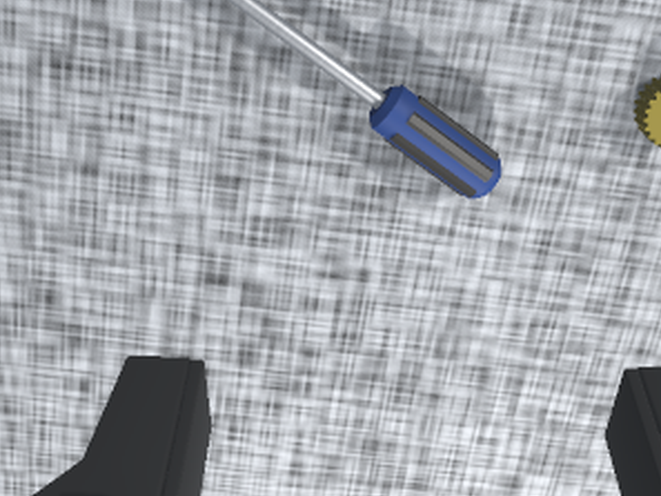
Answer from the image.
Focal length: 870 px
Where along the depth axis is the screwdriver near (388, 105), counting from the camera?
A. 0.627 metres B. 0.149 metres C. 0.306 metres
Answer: C
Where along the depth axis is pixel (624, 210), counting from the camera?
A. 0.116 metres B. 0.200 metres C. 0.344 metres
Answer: C
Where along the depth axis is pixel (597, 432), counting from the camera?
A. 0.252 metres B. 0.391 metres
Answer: B
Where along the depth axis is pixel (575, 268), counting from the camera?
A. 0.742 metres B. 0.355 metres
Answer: B
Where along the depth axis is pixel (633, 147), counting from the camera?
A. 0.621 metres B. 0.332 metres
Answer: B
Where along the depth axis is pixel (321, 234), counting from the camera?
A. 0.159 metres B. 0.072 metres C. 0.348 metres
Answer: C
